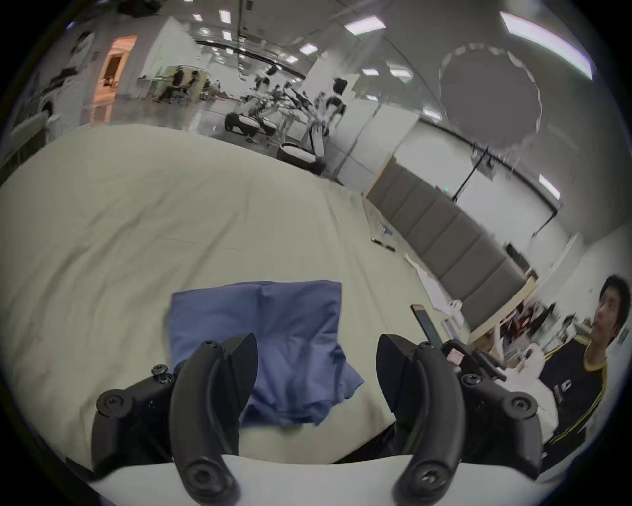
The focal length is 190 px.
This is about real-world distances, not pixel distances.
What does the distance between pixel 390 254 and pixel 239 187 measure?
0.591m

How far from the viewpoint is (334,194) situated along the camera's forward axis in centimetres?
96.5

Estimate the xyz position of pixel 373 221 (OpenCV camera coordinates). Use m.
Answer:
(0.297, -0.168, 0.932)

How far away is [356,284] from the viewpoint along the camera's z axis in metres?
0.430

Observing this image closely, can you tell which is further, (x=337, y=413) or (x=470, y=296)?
(x=470, y=296)

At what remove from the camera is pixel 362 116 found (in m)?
2.998

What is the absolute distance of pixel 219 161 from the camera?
1.881 feet

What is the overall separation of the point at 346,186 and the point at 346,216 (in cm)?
270.9

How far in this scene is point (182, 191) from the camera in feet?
1.136

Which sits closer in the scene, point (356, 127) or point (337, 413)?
point (337, 413)

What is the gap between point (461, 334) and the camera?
54.0 centimetres

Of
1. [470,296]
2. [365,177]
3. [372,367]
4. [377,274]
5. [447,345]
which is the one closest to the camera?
[447,345]

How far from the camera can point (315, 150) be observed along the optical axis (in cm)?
242.2

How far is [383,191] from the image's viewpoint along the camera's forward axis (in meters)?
1.170

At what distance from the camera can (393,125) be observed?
237.6cm

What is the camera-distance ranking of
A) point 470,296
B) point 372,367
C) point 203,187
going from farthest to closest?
1. point 470,296
2. point 203,187
3. point 372,367

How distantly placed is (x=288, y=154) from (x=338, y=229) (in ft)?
6.904

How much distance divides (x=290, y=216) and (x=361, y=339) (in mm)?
360

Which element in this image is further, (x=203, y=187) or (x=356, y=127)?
(x=356, y=127)

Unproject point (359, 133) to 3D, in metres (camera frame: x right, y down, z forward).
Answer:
(0.824, -2.305, 3.036)

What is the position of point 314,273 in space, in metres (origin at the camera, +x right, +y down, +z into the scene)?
(-0.004, 0.040, 0.378)

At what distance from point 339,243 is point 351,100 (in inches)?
179.56

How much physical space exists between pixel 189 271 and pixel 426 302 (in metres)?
0.663
